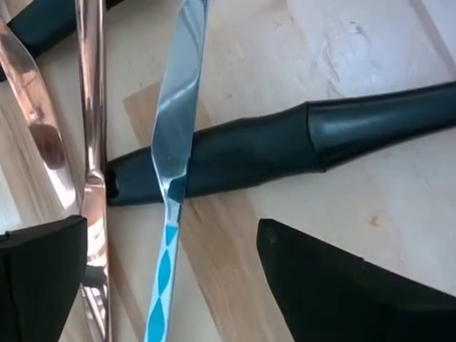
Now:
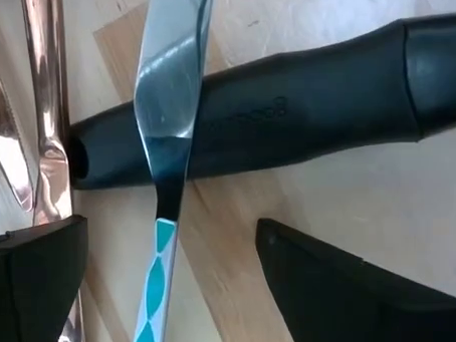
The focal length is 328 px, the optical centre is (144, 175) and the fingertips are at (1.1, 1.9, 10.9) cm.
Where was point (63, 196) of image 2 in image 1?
[100, 211]
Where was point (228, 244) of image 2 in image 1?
[217, 246]
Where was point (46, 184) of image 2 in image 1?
[88, 202]
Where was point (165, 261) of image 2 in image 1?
[171, 253]
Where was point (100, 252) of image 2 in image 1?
[125, 253]
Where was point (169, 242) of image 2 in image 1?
[174, 238]
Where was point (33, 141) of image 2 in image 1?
[80, 172]
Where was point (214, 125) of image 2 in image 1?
[202, 162]
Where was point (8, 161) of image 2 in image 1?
[60, 186]
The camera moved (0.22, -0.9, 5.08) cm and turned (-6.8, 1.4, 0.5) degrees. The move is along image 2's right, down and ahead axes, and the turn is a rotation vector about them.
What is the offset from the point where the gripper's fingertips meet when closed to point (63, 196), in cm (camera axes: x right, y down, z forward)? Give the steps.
In image 1: (100, 211)
Lens distortion: small
Without the rotation = (100, 211) rotated by (6.8, -1.4, -0.5) degrees = (92, 172)
Parallax in x = 92 - 63 = 29 px
Pixels from centre = 92 - 144 = -52 px
Depth = (focal length * move right - pixels from centre * move ahead) / parallax = (328 * 0.22 - (-52) * 5.08) / 29 = (72.16 - (-264.16)) / 29 = 336.32 / 29 = 11.6 cm
Right of the camera = (x - centre x) * depth / focal length = (63 - 144) * 11.6 / 328 = -2.9 cm
Down from the camera = (y - centre y) * depth / focal length = (196 - 175) * 11.6 / 328 = 0.7 cm
From the fingertips = (right, down, depth) - fingertips = (-2.9, 0.7, 11.6) - (1.1, 1.9, 10.9) = (-4.0, -1.2, 0.7) cm
Would closing now pinch that exact spot? maybe
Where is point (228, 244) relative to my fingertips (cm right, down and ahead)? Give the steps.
In image 1: (217, 246)
Lens distortion: small
Without the rotation = (217, 246) rotated by (6.8, -1.4, -0.5) degrees = (208, 205)
Parallax in y = 205 - 244 = -39 px
Pixels from centre = 205 - 175 = 30 px
Depth = (focal length * move down - pixels from centre * move ahead) / parallax = (328 * (-0.9) - 30 * 5.08) / (-39) = (-295.2 - 152.4) / (-39) = -447.6 / (-39) = 11.5 cm
Right of the camera = (x - centre x) * depth / focal length = (228 - 144) * 11.5 / 328 = 2.9 cm
Down from the camera = (y - centre y) * depth / focal length = (244 - 175) * 11.5 / 328 = 2.4 cm
From the fingertips = (right, down, depth) - fingertips = (2.9, 2.4, 11.5) - (1.1, 1.9, 10.9) = (1.8, 0.5, 0.6) cm
Would closing now pinch that exact spot? yes
